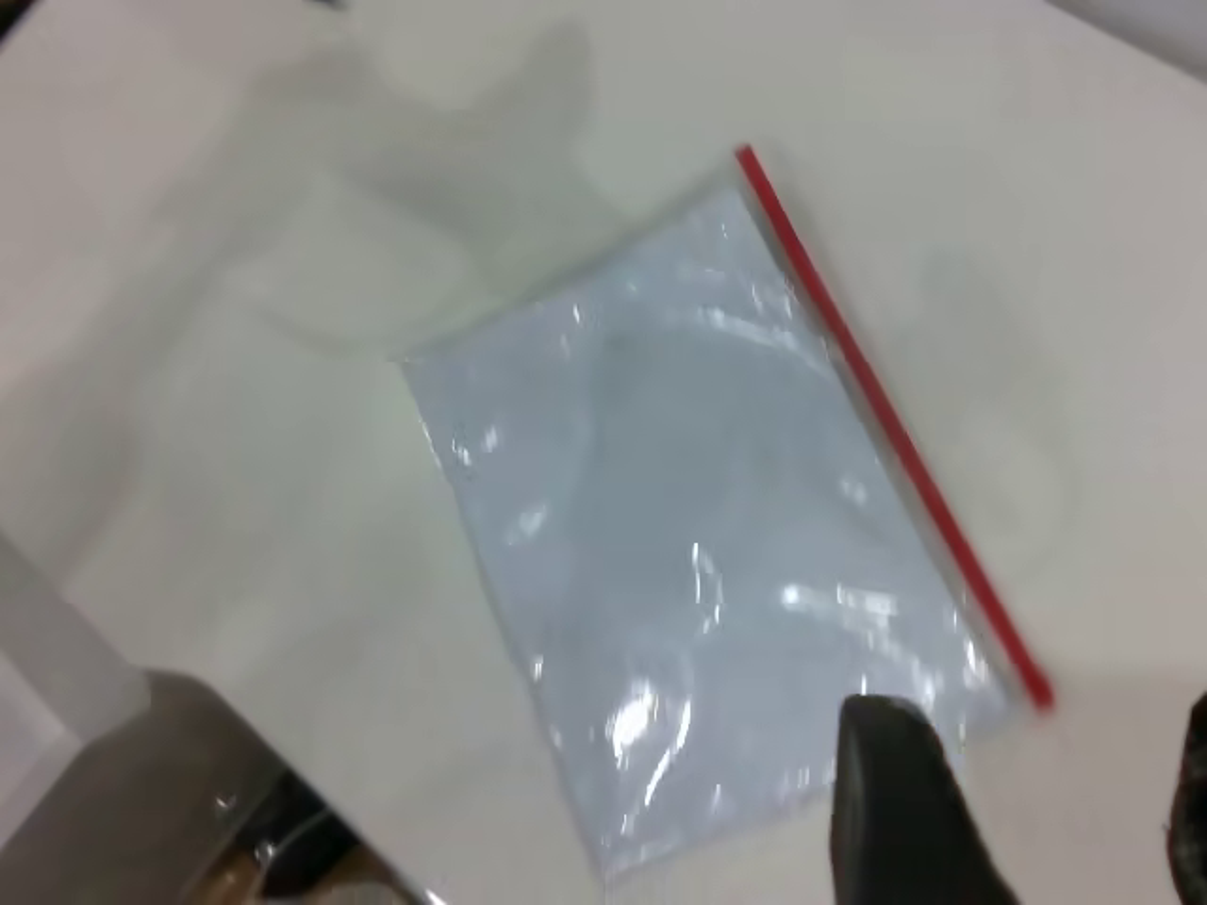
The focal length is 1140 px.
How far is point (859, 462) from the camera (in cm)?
57.2
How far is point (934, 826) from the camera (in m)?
0.097
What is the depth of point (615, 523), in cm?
60.2
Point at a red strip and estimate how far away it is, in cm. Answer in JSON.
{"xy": [1032, 677], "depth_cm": 52.8}
